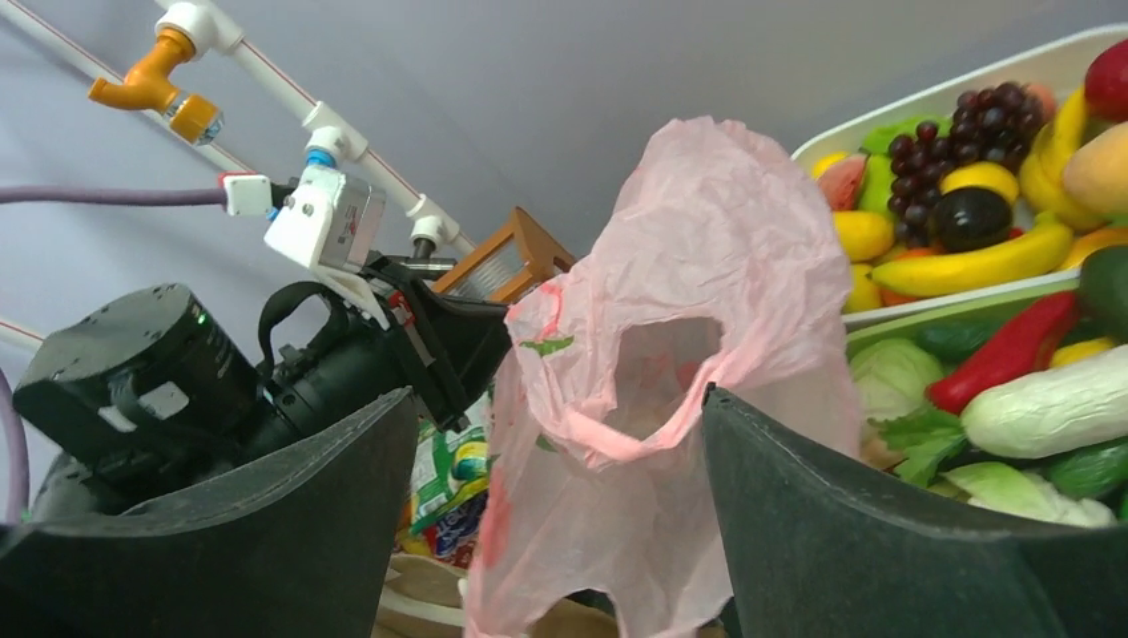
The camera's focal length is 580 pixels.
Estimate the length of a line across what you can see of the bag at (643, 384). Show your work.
Real size ≈ 20.4 cm
Opposite edges: (502, 365), (861, 415)
Size in pixels = √((861 − 502)² + (415 − 365)²) = 362 px
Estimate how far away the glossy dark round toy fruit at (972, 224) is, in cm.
51.3
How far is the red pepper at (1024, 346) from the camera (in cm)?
46.3
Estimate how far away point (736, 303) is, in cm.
27.3
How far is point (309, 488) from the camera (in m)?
0.086
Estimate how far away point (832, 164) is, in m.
0.632
